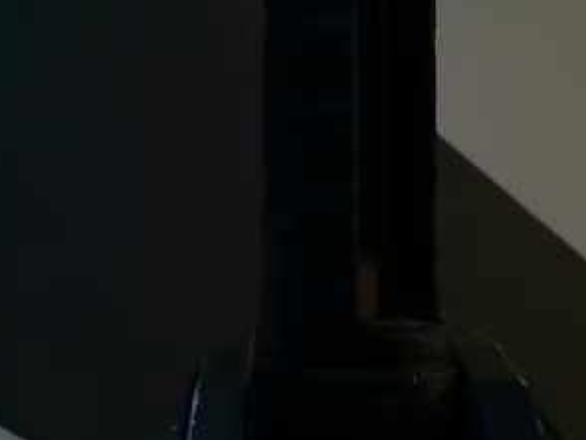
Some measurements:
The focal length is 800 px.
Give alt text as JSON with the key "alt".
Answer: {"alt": "Very dark close-up of a black upright shape, with a paler area at upper right"}
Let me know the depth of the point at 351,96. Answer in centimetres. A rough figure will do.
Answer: 8 cm
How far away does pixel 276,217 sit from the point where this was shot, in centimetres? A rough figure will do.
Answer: 8 cm
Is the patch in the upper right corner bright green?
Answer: No, the upper right corner is a dull greyish beige.
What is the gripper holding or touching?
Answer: It's too dark to tell whether the gripper is holding or touching anything.
